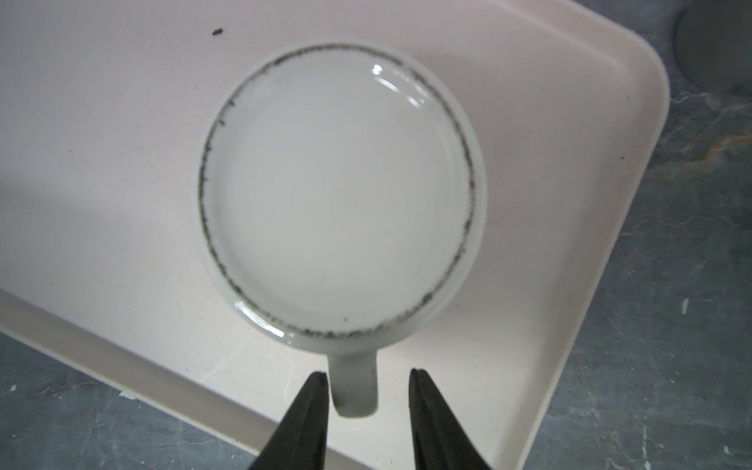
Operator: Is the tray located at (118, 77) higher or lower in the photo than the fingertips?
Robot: higher
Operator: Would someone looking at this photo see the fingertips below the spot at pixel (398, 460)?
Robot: nope
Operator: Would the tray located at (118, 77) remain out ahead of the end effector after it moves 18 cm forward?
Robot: nope
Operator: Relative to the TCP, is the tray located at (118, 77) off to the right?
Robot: nope
